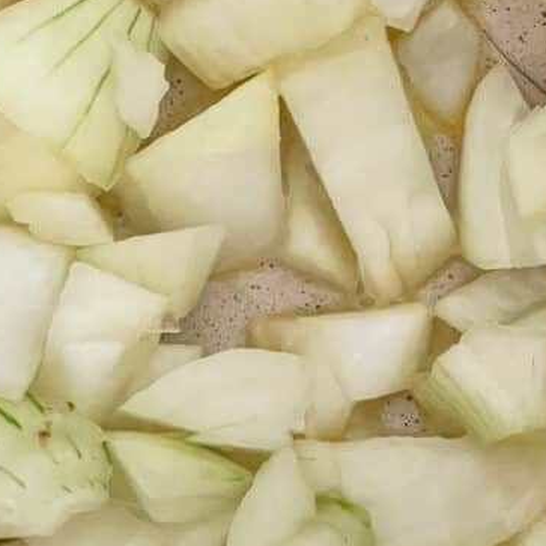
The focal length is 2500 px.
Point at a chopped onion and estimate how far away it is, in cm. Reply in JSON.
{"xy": [370, 158], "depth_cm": 32.0}
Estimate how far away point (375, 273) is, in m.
0.320
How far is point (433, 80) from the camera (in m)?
0.332
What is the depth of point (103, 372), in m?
0.305
